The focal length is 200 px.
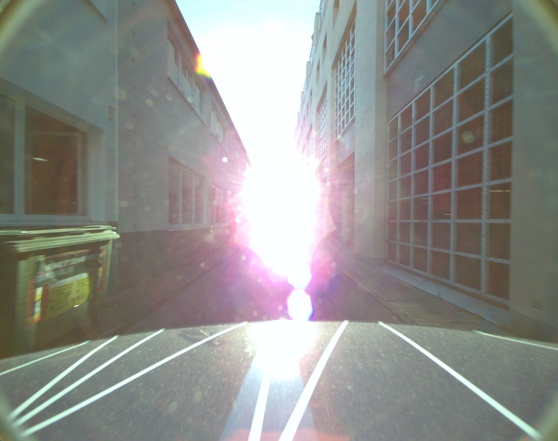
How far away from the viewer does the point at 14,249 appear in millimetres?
2121

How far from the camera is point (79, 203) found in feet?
10.9

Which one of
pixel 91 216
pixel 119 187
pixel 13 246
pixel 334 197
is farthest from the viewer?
pixel 334 197

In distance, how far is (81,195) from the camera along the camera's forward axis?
10.9 ft

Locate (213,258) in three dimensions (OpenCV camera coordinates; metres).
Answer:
(-2.80, 1.50, 8.20)

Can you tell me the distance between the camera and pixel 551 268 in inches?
84.0

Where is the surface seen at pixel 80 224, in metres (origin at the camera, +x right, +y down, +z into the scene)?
(-3.40, 0.03, 3.33)

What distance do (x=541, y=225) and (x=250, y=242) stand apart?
14.2 m

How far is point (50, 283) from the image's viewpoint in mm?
1938

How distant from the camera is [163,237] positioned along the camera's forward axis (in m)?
5.09

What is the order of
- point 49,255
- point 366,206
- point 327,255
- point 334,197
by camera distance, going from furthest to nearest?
point 334,197 > point 327,255 > point 366,206 > point 49,255

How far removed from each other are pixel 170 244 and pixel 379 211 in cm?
625

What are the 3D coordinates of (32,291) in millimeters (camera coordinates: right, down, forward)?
(-2274, 634, 1801)

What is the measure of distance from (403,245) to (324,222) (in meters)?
11.2

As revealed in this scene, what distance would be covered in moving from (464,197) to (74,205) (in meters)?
6.75

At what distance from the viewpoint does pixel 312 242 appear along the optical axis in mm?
14387

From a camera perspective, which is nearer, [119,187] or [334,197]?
[119,187]

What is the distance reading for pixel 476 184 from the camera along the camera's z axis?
3.34m

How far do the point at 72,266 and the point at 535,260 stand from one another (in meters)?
5.24

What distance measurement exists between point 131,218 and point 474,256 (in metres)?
6.52

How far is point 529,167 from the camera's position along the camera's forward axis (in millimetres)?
2300

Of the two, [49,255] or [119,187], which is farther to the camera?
[119,187]

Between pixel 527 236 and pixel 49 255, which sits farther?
pixel 527 236
